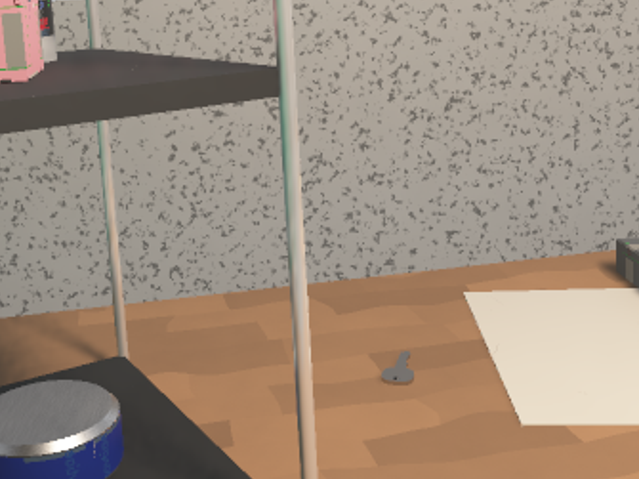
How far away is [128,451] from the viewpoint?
533 millimetres

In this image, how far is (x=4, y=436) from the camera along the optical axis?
0.480m

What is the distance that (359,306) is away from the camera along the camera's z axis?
30.75 inches

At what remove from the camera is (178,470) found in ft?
1.682

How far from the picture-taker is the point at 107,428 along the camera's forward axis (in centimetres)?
49.4

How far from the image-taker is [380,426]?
1.913ft

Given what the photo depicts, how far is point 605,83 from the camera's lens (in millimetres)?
1092

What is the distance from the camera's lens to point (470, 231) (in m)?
1.103

